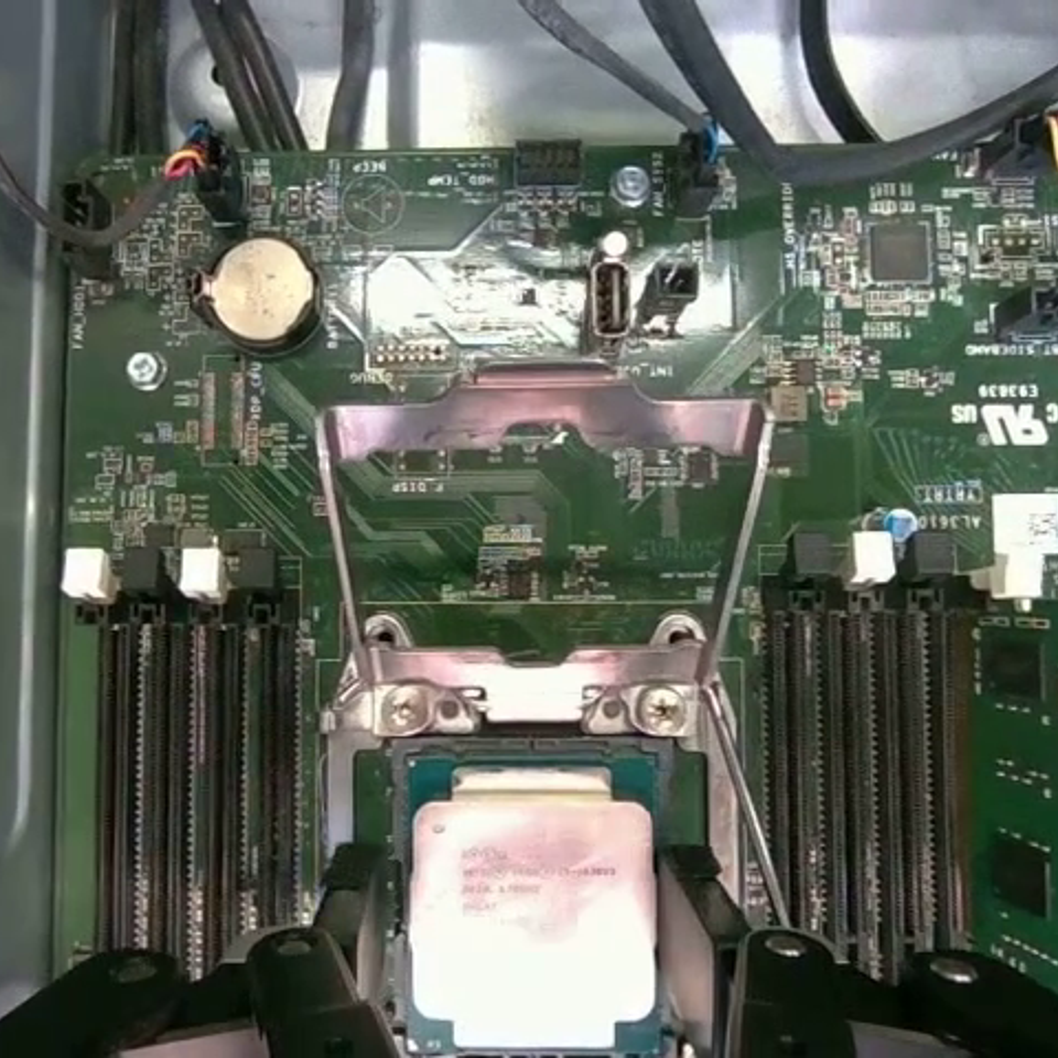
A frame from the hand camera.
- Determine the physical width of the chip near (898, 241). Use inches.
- 0.5 in or so.
